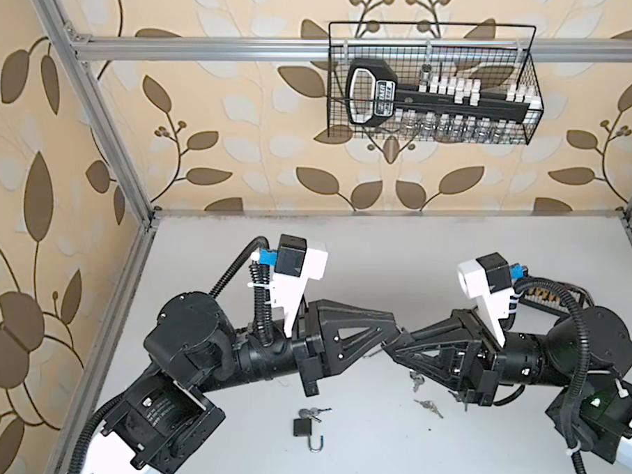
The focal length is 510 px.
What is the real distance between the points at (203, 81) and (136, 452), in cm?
76.7
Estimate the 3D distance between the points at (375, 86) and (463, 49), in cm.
19.9
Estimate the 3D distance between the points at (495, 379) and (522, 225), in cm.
78.7
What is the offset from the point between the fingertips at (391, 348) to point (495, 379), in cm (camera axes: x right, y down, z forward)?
10.0, 2.6, -2.8
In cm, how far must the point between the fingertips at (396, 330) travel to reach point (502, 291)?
11.5
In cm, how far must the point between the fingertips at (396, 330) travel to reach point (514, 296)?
12.8
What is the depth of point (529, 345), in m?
0.55
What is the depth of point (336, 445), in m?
0.88
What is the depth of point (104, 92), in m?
1.03
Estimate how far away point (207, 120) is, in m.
1.08
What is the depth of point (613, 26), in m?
0.92
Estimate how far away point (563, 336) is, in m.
0.50
